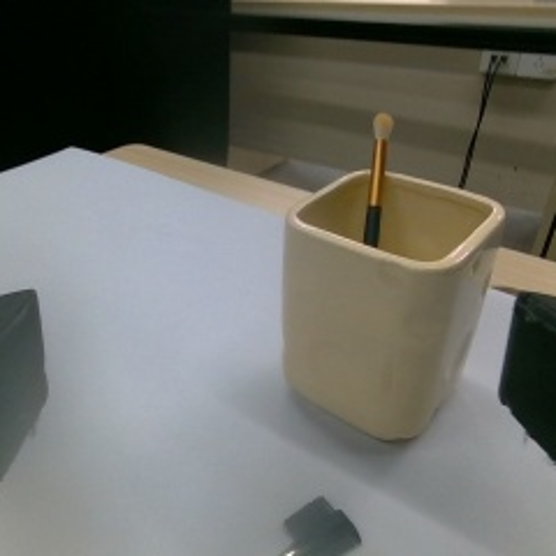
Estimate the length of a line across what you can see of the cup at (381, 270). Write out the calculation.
True size ≈ 13.0 cm
Opposite edges: (341, 418), (407, 177)
Size in the image = sqrt((407 - 341)^2 + (418 - 177)^2) = 250 px
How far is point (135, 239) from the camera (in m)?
0.448
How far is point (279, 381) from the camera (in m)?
0.298
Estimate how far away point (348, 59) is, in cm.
146.0
